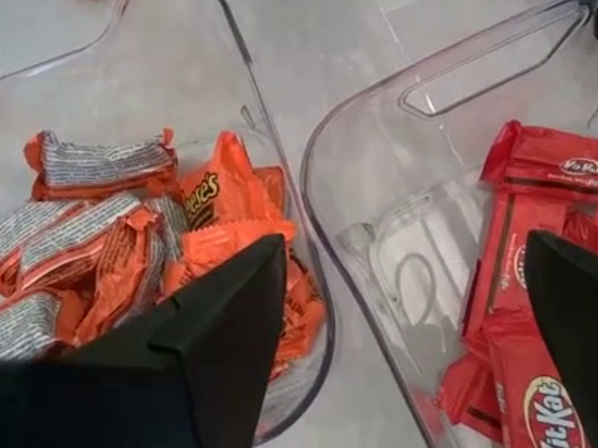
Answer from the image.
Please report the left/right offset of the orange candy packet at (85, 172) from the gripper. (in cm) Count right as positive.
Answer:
-14.7
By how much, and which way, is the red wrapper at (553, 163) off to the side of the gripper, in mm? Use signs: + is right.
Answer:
78
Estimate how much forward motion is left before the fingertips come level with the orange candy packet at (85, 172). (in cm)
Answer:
12.6
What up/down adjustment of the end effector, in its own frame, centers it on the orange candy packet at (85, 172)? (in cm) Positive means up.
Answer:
-2.4
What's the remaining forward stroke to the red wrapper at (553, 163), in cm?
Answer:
11.9
